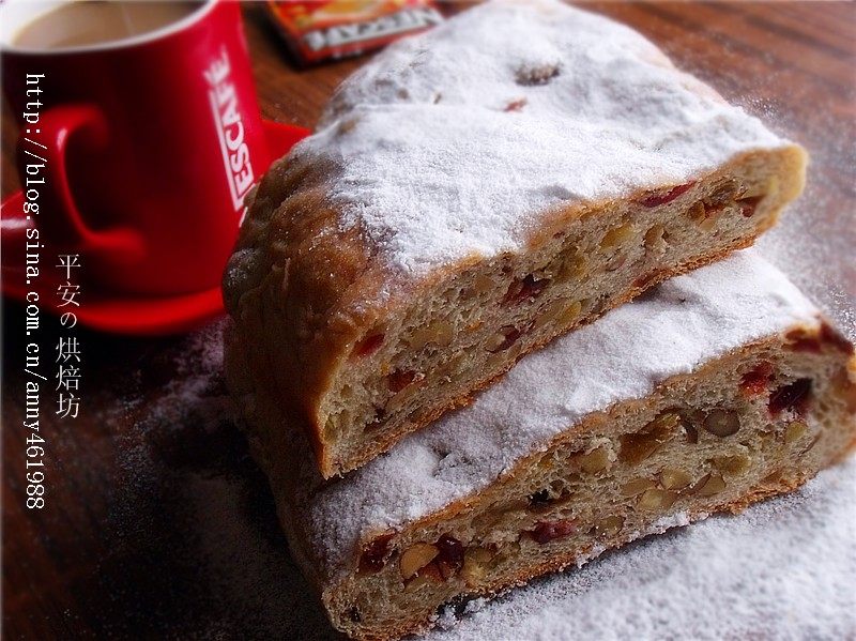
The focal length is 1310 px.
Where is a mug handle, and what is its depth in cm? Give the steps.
Pixel: (61, 188)
Endpoints: (46, 109), (108, 259)
Size in pixels = √((108 - 46)² + (259 - 109)²) = 162 px
True size ≈ 5.2 cm
Depth = focal length × true size / size in pixels = 1310 × 5.2 / 162 = 42.0 cm
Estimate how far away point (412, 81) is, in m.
0.461
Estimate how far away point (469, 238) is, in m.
0.376
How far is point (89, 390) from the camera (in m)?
0.474
